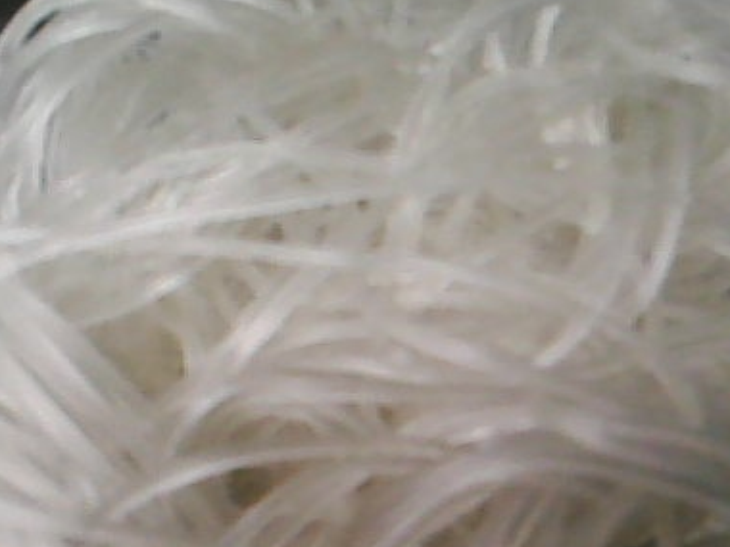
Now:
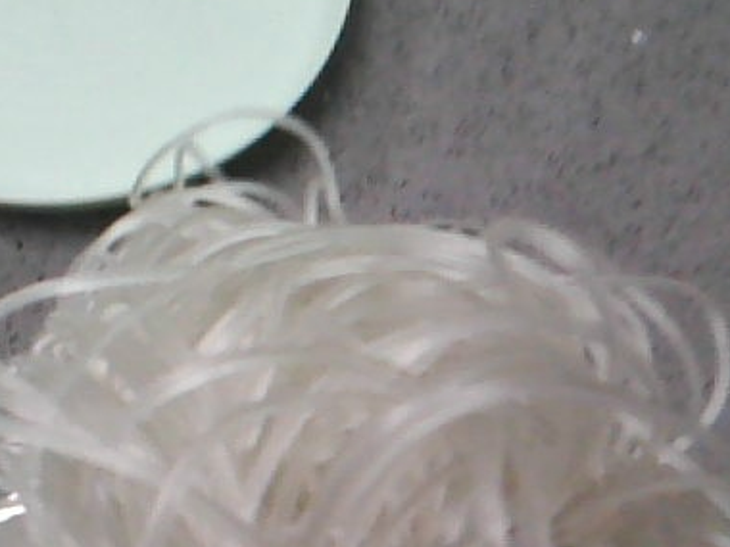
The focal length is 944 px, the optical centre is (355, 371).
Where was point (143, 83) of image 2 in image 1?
out of view
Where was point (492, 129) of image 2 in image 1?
out of view
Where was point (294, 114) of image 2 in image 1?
out of view
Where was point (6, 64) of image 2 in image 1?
out of view
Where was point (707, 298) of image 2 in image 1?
out of view
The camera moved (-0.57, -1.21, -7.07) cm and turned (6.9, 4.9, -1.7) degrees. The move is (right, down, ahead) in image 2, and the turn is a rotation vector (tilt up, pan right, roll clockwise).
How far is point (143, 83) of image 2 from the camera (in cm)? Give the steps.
Same point in image 1: out of view, so can't triangulate
Depth by eye ≈ 29.6 cm
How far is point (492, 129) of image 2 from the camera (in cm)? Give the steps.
Same point in image 1: out of view, so can't triangulate
Depth by eye ≈ 31.2 cm
